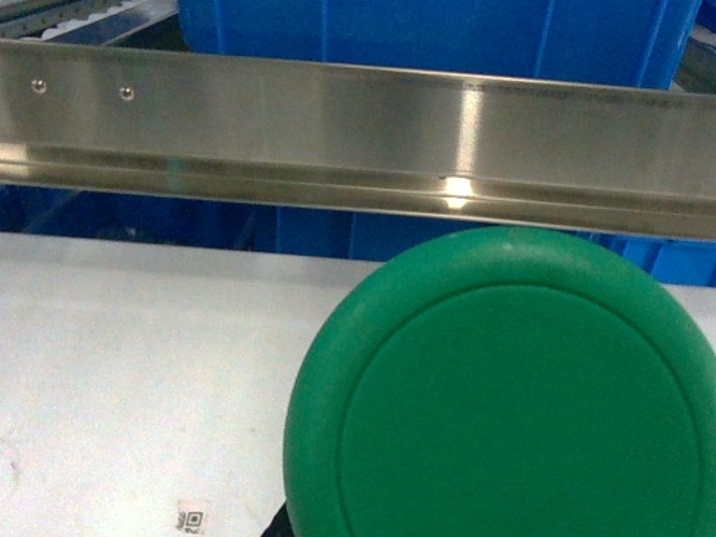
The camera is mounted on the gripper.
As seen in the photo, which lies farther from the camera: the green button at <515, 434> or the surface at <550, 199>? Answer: surface at <550, 199>
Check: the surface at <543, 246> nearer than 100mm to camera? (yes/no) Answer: Yes
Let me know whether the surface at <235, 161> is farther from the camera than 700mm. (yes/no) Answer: No
